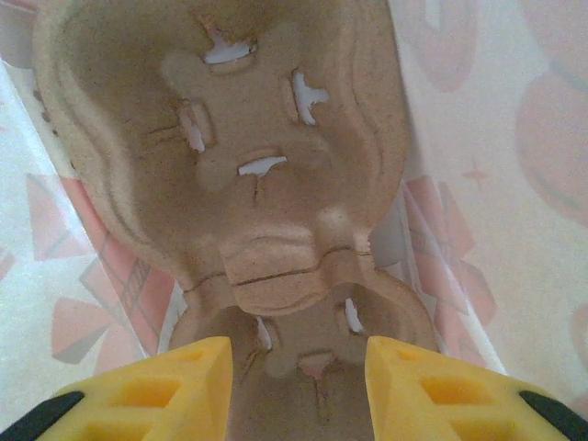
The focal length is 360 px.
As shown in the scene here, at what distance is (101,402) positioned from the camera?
0.200 ft

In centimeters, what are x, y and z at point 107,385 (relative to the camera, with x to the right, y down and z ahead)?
(-3.5, 3.1, 6.6)

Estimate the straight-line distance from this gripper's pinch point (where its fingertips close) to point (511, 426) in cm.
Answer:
5.0

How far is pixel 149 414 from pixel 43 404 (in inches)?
0.75

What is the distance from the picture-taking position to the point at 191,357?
0.078m

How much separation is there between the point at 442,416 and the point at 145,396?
0.181 ft

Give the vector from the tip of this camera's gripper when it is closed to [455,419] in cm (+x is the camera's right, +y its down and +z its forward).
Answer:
(2.5, -0.3, -3.7)

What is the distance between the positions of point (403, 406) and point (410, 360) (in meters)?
0.014

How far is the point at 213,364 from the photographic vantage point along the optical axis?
0.075 metres

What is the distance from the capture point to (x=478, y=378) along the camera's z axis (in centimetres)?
6.8

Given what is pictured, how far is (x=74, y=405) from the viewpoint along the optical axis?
2.35 inches

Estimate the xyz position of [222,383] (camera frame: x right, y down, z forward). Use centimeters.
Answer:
(-1.7, 3.8, 8.2)

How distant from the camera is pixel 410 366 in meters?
0.073

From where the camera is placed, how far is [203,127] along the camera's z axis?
125 millimetres

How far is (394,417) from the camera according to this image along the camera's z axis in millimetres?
68

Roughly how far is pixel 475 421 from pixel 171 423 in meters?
0.048

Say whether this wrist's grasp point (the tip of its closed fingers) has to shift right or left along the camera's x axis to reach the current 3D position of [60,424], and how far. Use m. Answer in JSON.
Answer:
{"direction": "left", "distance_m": 0.037}

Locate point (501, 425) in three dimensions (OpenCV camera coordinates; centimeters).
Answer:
(3.3, 3.3, 5.7)

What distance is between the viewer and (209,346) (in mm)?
82

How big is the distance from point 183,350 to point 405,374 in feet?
0.158
